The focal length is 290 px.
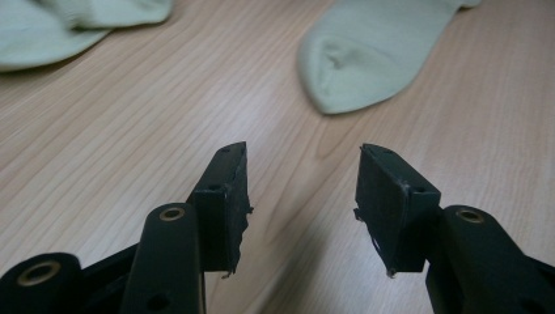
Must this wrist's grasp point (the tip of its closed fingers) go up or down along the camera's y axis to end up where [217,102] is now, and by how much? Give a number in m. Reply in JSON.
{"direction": "up", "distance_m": 0.038}

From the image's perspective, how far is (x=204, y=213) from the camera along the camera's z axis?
0.241 feet

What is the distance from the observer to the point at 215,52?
17.8 centimetres

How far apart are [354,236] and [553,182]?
0.112m

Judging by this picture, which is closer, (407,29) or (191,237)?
(191,237)

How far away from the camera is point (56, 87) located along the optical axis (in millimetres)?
157

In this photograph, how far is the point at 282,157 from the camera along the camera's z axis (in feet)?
0.471

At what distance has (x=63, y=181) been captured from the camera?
0.428ft

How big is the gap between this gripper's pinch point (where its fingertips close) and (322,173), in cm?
3.0

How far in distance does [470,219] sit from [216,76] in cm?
14.4

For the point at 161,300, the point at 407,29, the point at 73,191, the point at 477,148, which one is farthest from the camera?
the point at 407,29

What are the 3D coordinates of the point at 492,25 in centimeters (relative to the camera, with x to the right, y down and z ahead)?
(16.0, -9.8, 20.9)

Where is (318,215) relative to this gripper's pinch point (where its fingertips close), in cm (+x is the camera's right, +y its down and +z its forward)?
(0.9, 1.9, 1.6)

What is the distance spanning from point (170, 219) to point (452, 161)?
14.3 centimetres

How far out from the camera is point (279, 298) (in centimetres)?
11.2

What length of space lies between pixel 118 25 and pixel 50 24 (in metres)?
0.042

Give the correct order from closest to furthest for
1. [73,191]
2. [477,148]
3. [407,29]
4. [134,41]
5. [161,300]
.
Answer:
[161,300] < [73,191] < [477,148] < [134,41] < [407,29]

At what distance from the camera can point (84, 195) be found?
0.420 feet

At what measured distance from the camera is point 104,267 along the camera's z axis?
6.3 centimetres

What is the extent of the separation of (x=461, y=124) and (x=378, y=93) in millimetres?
50

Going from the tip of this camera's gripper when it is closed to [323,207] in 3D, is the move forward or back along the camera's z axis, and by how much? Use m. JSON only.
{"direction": "forward", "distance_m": 0.018}

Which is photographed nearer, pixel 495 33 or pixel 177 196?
pixel 177 196

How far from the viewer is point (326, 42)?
169mm

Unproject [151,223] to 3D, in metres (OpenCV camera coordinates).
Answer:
(-0.029, 0.015, 0.066)

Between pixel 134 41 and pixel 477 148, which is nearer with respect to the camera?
pixel 477 148

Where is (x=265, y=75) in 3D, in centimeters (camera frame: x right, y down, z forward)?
(-0.8, -4.9, 17.1)

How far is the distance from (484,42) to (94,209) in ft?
0.855
